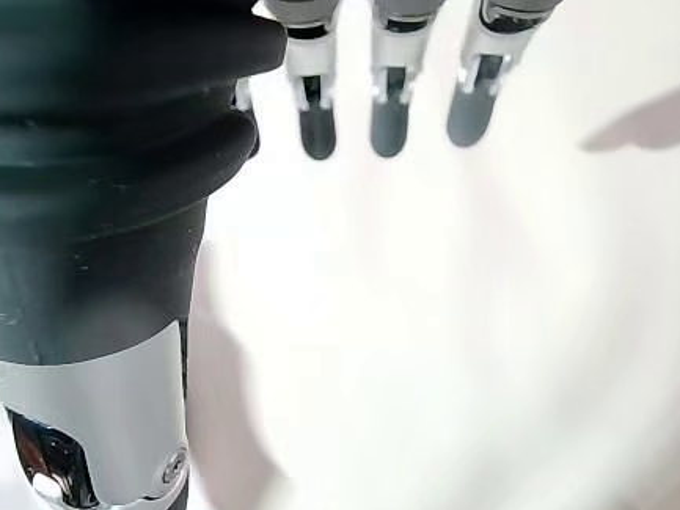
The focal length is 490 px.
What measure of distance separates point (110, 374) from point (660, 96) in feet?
0.876

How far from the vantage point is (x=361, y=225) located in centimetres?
27.8

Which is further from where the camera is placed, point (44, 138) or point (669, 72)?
point (669, 72)

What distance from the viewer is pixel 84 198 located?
0.049 meters

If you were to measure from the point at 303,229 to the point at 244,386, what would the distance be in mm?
99

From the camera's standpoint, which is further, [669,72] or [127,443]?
[669,72]

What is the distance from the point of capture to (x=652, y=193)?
0.784ft

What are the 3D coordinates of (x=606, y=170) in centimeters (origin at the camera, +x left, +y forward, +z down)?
(-12.7, 24.4, -4.0)

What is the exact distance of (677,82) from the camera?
240 mm

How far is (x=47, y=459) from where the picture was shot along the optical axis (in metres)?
0.073

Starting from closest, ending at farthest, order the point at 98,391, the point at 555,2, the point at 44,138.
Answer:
the point at 44,138 → the point at 98,391 → the point at 555,2

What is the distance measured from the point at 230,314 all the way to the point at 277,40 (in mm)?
249

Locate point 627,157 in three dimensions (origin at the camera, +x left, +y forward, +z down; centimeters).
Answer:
(-13.5, 24.3, -4.5)

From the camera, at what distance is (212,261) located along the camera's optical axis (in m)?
0.317

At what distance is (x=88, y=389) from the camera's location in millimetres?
67

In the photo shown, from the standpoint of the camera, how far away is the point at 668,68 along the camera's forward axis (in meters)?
0.242

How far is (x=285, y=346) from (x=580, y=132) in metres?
0.188

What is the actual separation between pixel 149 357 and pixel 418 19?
92 millimetres

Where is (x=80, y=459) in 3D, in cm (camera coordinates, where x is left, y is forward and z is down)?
(4.0, 7.3, 3.1)

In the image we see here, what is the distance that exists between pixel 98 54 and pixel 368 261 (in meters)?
0.232

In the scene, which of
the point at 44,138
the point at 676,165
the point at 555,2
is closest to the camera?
the point at 44,138

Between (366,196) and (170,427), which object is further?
(366,196)

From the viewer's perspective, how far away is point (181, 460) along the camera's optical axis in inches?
3.48
